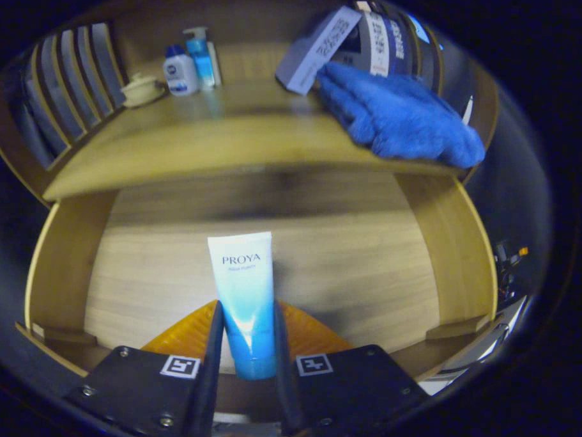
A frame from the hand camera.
<question>What margin of depth does pixel (x=320, y=242) have over pixel (x=246, y=151)? I need it in millimeters. A rough figure will do.</question>
<answer>I'd say 94 mm.</answer>
<question>What's the z-distance of pixel (x=387, y=340) from the camera? I need it in millimeters. A rough figure will do.</question>
<answer>Maybe 184 mm.</answer>
<question>Please compare pixel (x=169, y=145) and pixel (x=267, y=315) and say which is nearer to the camera.</question>
<answer>Pixel (x=267, y=315) is closer to the camera.</answer>
<question>What's the distance from my viewpoint to pixel (x=137, y=305)? I need it in millimeters. A rough figure will do.</question>
<answer>178 mm or so.</answer>
<question>If I drew a straight line from pixel (x=137, y=305) to pixel (x=320, y=242), how long would it be? I need it in millimeters. A rough figure will do.</question>
<answer>roughly 246 mm</answer>
